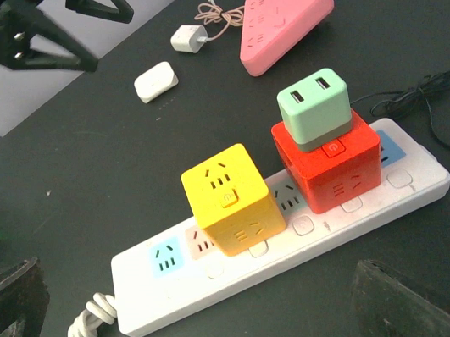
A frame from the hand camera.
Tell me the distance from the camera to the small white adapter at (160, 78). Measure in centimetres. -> 50.8 cm
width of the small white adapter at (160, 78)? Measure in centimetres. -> 6.5 cm
